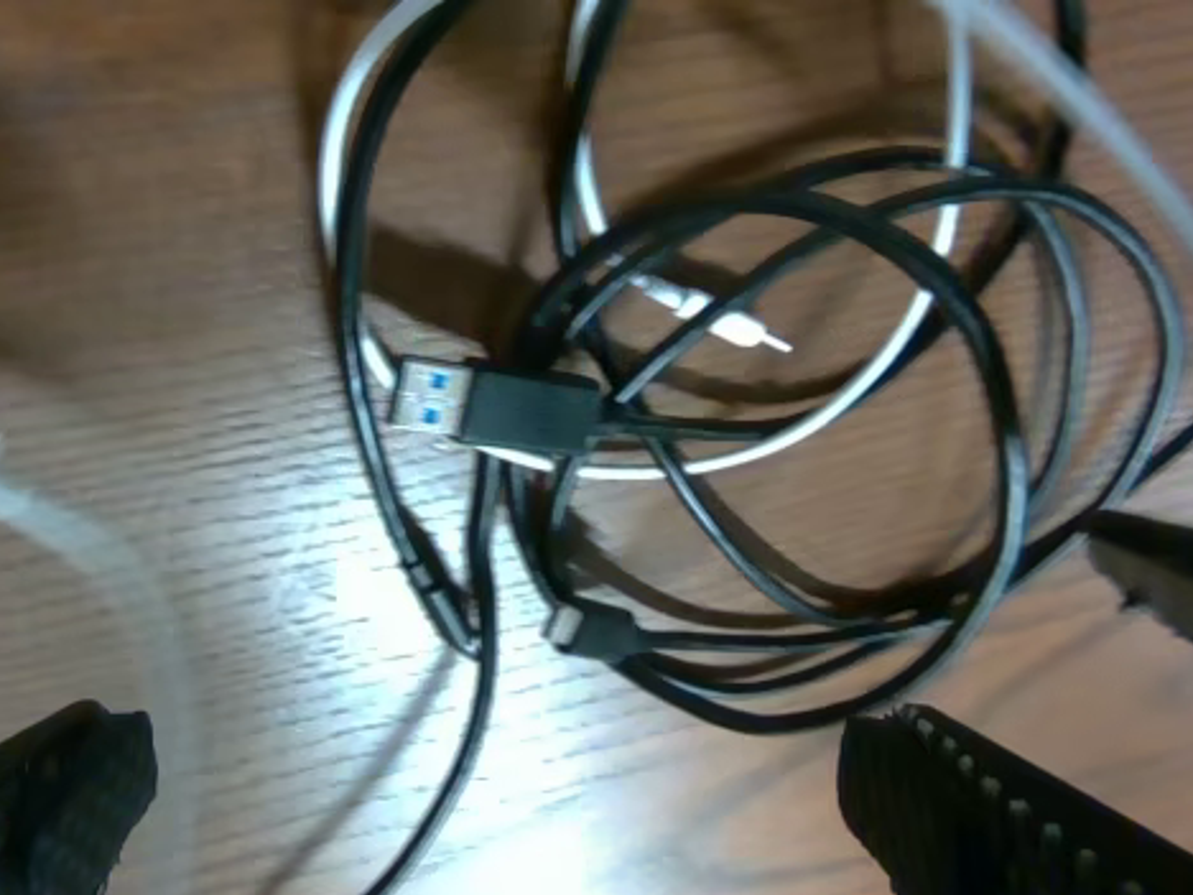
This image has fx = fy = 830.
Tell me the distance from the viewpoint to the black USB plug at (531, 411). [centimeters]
14.5 cm

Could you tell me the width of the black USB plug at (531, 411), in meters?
0.013 m

